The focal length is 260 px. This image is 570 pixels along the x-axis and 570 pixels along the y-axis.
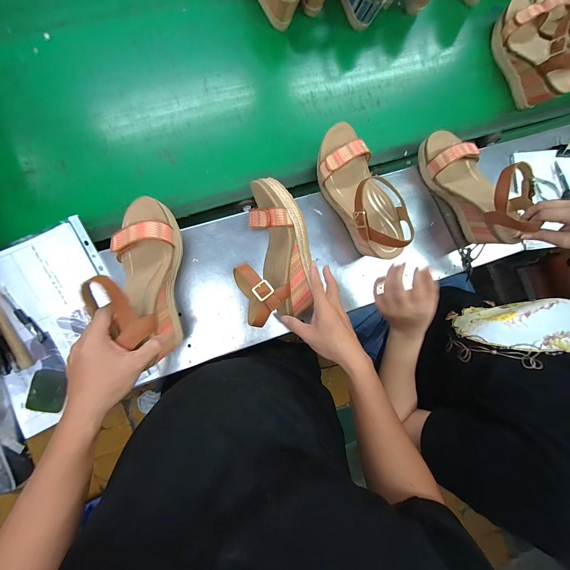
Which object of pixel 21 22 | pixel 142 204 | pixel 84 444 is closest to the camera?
pixel 84 444

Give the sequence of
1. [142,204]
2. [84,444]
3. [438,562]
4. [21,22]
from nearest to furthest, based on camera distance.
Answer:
[438,562], [84,444], [142,204], [21,22]

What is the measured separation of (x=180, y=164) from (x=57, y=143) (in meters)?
0.22

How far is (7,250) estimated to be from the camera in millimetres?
430

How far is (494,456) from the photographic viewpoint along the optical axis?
1.031 feet

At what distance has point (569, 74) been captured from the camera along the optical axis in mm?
546

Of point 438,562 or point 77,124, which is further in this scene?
point 77,124

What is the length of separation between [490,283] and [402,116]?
102.8cm

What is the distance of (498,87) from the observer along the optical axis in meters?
0.61

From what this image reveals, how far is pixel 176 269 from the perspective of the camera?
42.7 cm

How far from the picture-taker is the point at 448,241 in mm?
565

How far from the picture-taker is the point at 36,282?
0.44m

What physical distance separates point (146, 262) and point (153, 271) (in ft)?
0.07

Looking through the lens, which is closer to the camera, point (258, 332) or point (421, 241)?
point (258, 332)

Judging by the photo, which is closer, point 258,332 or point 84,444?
point 84,444

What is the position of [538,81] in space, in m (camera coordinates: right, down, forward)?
(0.551, -0.441, 0.565)

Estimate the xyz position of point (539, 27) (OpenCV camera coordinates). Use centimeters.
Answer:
(56.5, -57.2, 57.8)

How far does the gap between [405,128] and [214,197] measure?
17.36 inches

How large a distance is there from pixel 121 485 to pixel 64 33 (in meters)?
0.74

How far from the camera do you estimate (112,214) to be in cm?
49.0

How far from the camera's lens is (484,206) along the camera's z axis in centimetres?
47.9

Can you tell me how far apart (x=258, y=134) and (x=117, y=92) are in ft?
0.87

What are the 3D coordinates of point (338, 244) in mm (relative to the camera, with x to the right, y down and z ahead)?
(106, -82, 520)
